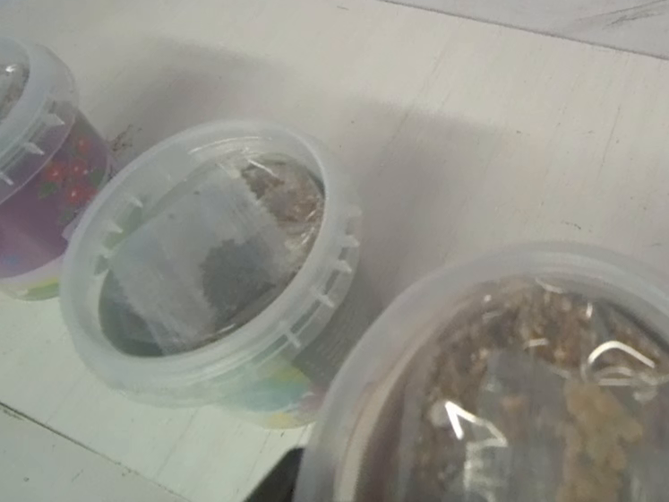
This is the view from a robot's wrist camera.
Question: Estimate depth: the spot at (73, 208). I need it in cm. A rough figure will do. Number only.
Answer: 24

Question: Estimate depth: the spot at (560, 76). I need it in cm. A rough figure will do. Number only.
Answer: 23

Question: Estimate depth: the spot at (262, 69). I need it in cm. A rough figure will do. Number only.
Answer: 29

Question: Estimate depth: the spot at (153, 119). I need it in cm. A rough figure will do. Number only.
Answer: 29

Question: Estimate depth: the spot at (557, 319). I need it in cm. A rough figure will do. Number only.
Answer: 9

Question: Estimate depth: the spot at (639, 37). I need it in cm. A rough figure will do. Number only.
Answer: 31

